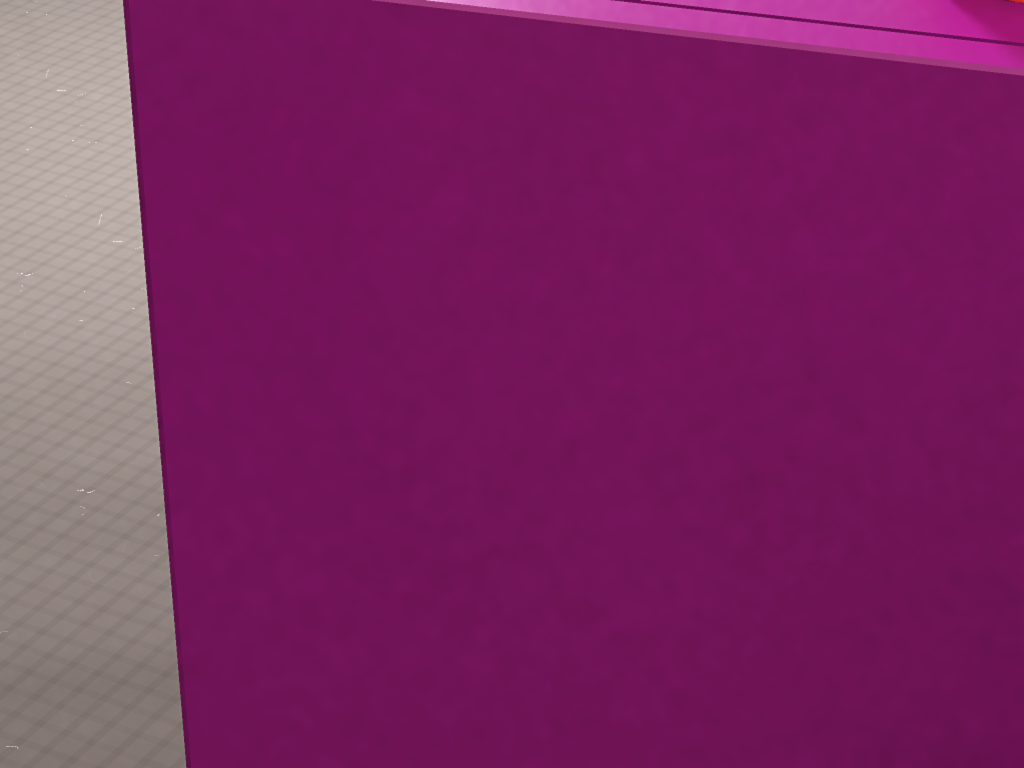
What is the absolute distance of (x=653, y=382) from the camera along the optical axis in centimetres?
51.2

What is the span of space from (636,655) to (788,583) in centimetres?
4.4

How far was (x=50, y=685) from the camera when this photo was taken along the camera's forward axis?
1.097 m

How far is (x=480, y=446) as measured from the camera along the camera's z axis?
0.534 metres

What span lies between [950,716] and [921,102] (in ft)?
0.489

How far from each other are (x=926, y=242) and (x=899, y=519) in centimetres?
6.7

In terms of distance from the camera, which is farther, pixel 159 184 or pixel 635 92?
pixel 159 184

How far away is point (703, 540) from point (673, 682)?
0.136 ft

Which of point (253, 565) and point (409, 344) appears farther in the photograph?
point (253, 565)

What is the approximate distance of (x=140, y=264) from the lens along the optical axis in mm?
1483

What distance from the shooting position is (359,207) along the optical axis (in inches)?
20.24

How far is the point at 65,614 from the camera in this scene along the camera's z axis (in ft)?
3.764

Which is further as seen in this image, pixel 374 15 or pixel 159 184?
pixel 159 184

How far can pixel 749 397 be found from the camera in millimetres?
506

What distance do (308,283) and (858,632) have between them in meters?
0.148

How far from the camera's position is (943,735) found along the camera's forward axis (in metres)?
0.533

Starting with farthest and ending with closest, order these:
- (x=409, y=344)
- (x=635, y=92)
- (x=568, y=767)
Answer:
(x=568, y=767) → (x=409, y=344) → (x=635, y=92)

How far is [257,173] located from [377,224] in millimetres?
29

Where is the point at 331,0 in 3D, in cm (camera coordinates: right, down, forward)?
(-3.8, -8.1, 49.2)

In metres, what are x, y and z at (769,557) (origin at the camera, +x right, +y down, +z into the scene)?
(0.058, 0.039, 0.525)

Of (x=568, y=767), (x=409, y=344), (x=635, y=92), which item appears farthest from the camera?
(x=568, y=767)

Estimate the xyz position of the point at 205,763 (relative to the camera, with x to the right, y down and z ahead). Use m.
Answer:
(-0.080, 0.099, 0.609)

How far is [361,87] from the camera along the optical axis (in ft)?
1.639
